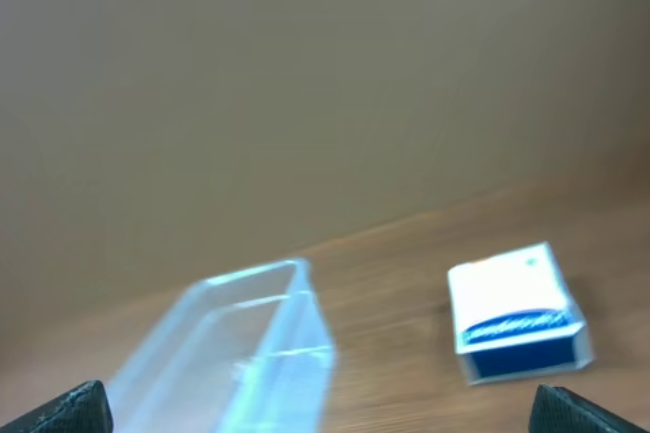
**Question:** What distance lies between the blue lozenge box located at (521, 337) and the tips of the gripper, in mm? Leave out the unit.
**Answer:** 242

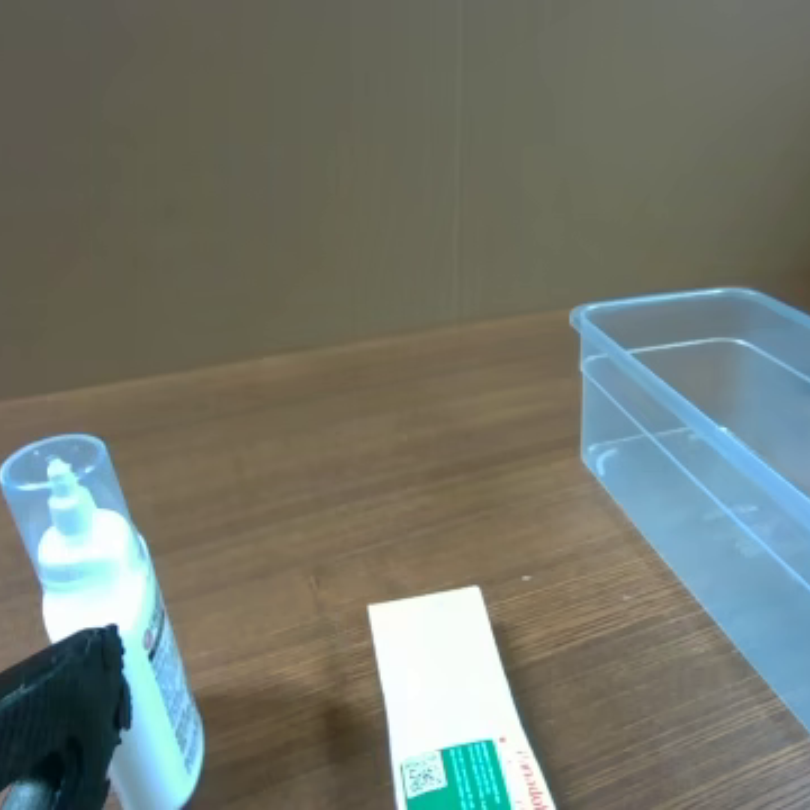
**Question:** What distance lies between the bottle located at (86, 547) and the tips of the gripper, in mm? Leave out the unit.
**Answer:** 166

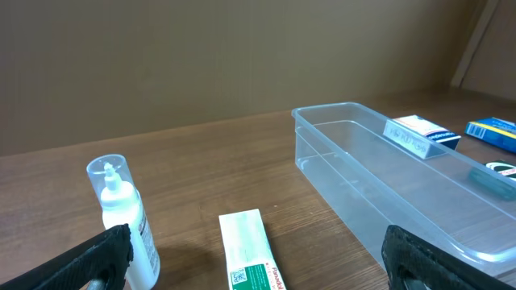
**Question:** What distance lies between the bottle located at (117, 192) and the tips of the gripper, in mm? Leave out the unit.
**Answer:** 166

